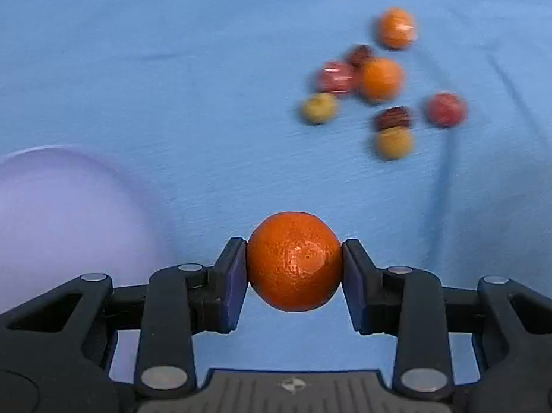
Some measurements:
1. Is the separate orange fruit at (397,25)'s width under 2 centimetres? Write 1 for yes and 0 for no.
0
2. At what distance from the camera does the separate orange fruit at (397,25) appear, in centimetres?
The depth is 40.8 centimetres.
